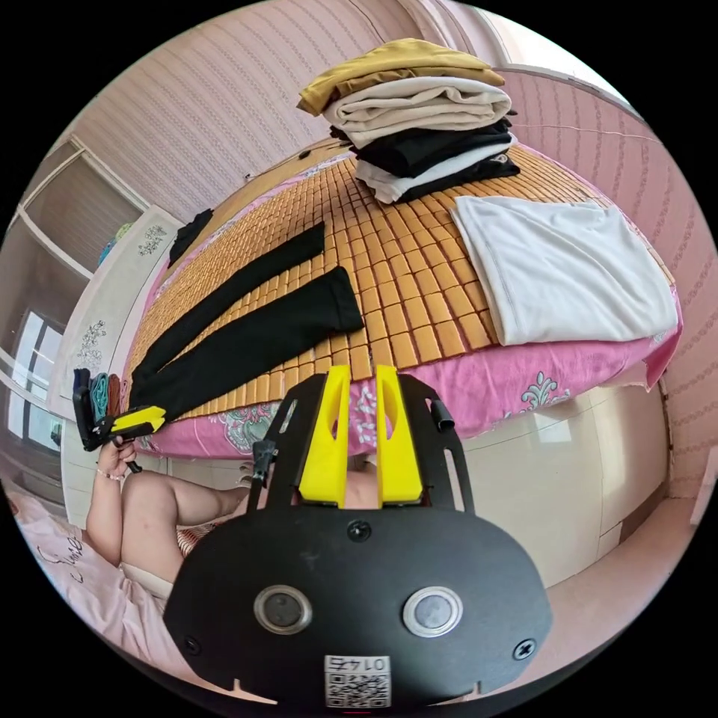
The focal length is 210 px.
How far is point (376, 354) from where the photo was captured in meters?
0.25

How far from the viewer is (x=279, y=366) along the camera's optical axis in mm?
300

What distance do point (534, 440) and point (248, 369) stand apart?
90.2 centimetres

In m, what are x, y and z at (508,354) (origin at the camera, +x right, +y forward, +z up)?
(0.158, 0.192, 0.013)

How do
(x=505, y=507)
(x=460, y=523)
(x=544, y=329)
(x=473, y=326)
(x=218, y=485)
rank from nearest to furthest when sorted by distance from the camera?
(x=460, y=523), (x=544, y=329), (x=473, y=326), (x=505, y=507), (x=218, y=485)

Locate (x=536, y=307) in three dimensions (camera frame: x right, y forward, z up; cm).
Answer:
(18.4, 16.9, 6.3)

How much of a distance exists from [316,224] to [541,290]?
17.93 inches

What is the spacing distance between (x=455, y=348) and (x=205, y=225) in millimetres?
2064

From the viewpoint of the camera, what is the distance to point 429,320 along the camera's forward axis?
0.24 meters

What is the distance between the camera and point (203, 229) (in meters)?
1.19

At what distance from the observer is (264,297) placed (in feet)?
1.25

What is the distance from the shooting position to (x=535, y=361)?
7.16 inches

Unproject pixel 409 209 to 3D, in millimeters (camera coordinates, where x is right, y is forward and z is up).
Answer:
(91, 322, 295)

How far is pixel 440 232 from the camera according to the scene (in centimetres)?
27.6

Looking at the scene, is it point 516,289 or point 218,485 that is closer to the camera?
point 516,289

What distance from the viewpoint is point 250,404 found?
297mm

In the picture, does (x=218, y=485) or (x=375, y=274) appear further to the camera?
(x=218, y=485)

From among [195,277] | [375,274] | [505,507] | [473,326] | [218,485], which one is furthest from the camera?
[218,485]

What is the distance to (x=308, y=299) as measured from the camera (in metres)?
0.32

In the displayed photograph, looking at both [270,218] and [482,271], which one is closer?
[482,271]

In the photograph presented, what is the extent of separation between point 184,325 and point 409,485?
0.75 metres

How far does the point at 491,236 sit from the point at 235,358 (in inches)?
17.83

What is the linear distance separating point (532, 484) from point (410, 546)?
0.86m
